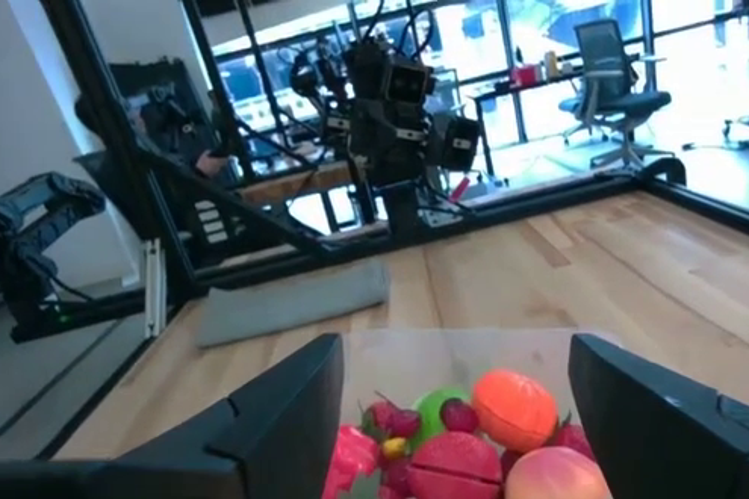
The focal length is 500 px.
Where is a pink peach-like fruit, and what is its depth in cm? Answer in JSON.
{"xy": [553, 492], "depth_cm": 23.8}
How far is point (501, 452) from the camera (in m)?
0.280
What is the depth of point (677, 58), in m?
3.674
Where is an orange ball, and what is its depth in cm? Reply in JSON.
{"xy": [513, 407], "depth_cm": 28.7}
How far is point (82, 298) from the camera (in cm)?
81.8
